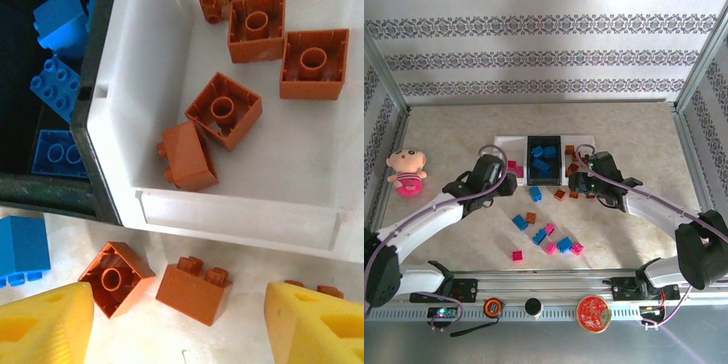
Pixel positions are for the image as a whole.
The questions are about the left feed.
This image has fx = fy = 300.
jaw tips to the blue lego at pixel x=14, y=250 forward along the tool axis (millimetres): 85
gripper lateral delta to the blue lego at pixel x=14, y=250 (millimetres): left: 105
